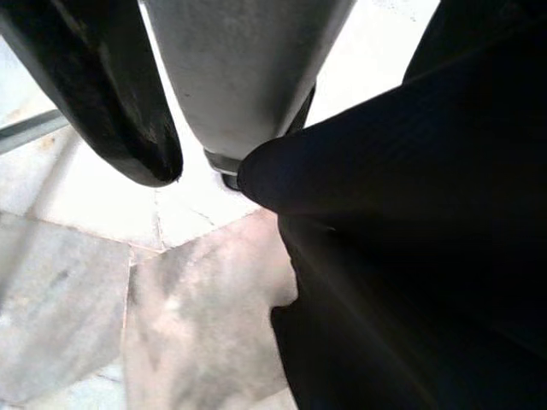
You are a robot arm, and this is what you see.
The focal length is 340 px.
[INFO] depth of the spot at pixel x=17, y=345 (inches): 22.1
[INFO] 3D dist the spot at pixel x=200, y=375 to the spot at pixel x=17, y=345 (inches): 12.1
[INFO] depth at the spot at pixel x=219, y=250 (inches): 22.9
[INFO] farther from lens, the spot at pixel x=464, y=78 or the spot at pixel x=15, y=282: spot at pixel x=15, y=282
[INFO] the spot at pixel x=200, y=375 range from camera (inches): 22.6
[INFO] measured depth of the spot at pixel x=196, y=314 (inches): 22.7
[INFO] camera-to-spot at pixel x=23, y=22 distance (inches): 3.3
